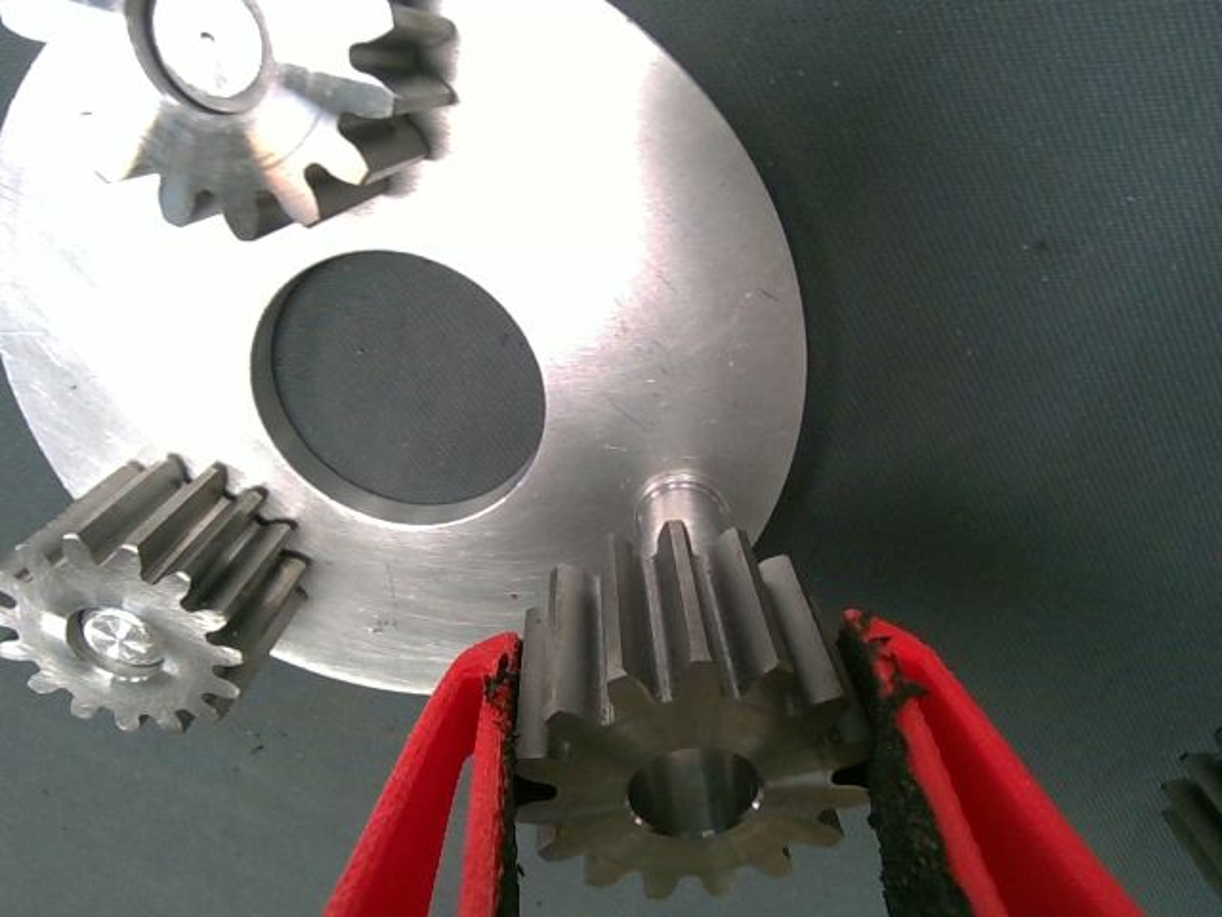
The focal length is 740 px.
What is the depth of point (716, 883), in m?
0.093
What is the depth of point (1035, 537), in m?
0.142
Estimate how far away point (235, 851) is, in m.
0.190
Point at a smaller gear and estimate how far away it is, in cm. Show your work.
Pixel: (149, 600)
Endpoints: (67, 511), (244, 688)
Size in the image = sqrt((244 - 67)^2 + (688 - 511)^2) = 250 px
True size ≈ 4.0 cm
Distance = focal length * true size / size in the image = 740 * 4.0 / 250 = 11.8 cm
